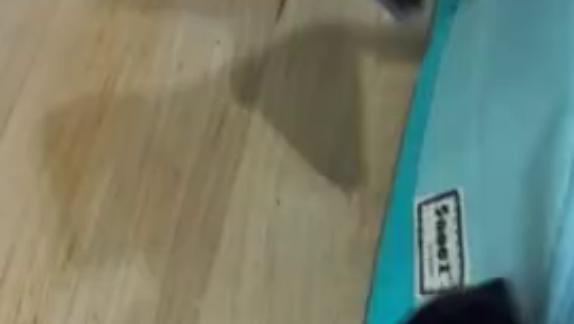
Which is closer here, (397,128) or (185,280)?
(185,280)

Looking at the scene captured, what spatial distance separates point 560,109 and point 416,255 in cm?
6.6

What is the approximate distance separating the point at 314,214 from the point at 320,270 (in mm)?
23

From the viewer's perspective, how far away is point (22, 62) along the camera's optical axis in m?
0.334

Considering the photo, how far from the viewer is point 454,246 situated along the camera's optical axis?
231 mm

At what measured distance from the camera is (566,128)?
20.3 centimetres

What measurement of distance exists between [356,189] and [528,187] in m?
0.097

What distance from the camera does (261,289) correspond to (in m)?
0.280

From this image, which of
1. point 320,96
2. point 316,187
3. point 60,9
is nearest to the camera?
point 316,187

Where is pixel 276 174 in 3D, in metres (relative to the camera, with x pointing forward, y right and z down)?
(0.304, -0.004, 0.005)

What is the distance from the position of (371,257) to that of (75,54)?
0.491 feet

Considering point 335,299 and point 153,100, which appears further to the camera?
point 153,100

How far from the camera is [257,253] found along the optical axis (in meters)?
0.287

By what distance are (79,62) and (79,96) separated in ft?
0.054

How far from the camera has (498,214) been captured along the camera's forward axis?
0.221 m

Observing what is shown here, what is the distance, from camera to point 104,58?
1.097 feet

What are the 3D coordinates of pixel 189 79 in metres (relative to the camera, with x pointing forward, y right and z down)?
(0.328, -0.039, -0.033)

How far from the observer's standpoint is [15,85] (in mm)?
328

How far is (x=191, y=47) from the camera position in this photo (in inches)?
13.24

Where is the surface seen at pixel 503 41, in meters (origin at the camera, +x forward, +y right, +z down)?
(0.244, 0.069, -0.038)

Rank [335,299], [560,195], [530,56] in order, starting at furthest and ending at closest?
[335,299], [530,56], [560,195]

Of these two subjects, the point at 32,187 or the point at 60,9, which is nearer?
the point at 32,187
